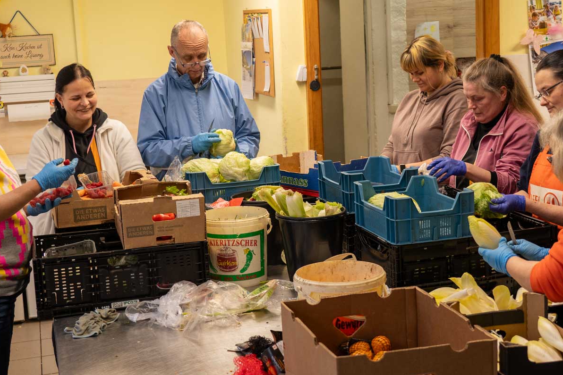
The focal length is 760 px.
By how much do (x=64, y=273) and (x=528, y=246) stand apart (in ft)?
5.10

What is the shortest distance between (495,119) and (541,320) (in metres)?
2.07

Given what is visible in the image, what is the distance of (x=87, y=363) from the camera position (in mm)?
2318

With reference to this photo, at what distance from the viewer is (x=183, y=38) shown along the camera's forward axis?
4.42m

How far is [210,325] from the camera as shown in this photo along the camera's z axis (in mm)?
2572

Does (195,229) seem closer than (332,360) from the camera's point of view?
No

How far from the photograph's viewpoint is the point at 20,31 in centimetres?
652

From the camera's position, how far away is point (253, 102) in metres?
6.64

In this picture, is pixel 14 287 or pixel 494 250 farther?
pixel 14 287

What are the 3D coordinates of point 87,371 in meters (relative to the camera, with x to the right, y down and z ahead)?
(-0.56, 0.54, 2.26)

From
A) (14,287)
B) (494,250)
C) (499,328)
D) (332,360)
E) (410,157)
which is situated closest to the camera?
(332,360)

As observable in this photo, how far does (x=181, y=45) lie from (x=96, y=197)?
157 cm

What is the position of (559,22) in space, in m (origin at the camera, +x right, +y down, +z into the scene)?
(2.09, -1.25, 5.64)

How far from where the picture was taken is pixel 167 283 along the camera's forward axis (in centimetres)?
277

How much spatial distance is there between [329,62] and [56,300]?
18.9 feet

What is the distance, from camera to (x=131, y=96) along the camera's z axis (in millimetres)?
6859

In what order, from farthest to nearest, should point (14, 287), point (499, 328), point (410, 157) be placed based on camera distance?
point (410, 157)
point (14, 287)
point (499, 328)

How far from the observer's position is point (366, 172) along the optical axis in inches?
135

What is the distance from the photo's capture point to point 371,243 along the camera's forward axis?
281cm

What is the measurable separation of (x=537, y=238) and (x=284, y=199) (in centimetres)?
96

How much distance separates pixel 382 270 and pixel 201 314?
0.64 metres

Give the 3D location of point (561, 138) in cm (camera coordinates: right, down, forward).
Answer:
(81, -14, 218)

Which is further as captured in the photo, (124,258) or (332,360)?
(124,258)
